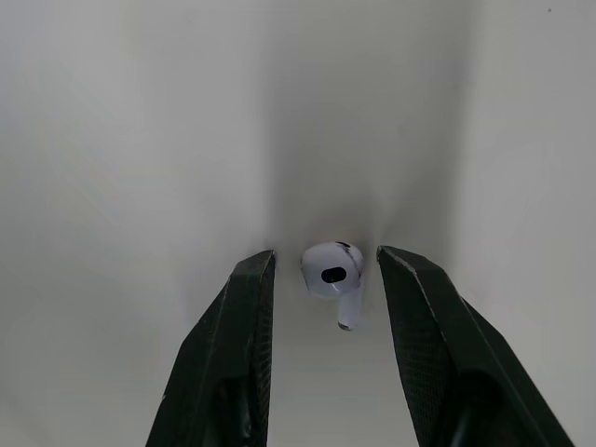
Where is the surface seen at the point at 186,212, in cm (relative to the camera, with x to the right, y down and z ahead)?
(-3.0, -0.3, 9.5)

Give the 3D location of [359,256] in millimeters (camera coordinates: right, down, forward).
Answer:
(16, 9, 98)

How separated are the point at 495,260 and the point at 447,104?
48mm

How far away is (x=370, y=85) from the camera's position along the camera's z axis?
0.082m

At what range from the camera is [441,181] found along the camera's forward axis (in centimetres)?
9.3

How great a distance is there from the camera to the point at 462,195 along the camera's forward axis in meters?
0.095

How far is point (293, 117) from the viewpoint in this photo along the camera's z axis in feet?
0.279

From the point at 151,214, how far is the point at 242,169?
0.027 meters

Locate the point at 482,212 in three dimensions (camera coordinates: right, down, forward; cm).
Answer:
(4.9, -0.3, 9.7)

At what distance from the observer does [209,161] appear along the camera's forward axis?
0.292 ft

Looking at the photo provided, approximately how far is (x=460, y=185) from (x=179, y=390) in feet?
0.262

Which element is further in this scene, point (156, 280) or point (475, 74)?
point (156, 280)

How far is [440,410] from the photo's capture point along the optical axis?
0.064m

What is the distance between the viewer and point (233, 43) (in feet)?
0.255

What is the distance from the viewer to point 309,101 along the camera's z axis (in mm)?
83

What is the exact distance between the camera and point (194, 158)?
0.089 meters

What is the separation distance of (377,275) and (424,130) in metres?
0.041

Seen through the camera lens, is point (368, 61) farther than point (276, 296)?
No

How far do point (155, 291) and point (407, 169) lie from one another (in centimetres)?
7.8

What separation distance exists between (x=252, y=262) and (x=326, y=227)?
2.6 cm
